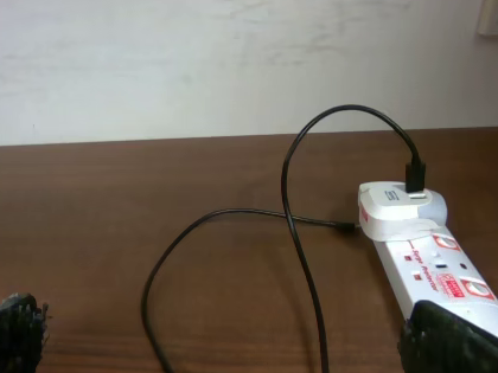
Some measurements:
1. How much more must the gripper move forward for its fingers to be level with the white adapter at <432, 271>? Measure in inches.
About 6.8 inches, forward only.
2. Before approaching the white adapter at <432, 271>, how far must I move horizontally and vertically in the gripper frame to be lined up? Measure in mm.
You'd move 161 millimeters to the right and 123 millimeters down.
